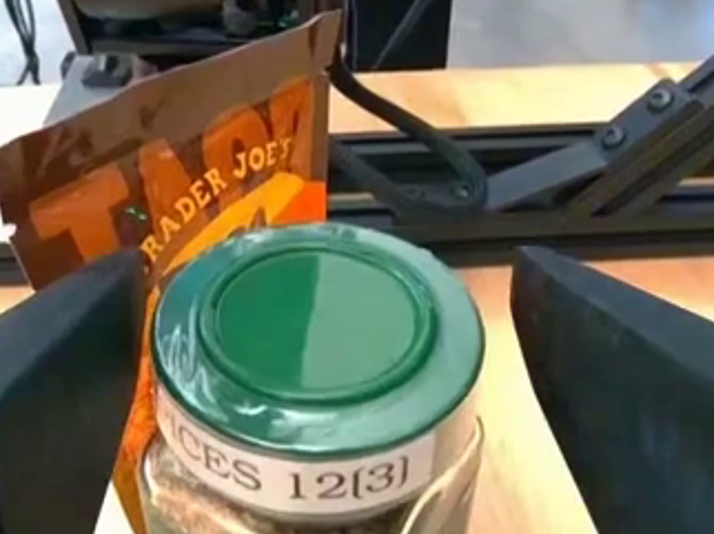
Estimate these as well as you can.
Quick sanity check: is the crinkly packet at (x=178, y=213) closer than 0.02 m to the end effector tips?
no
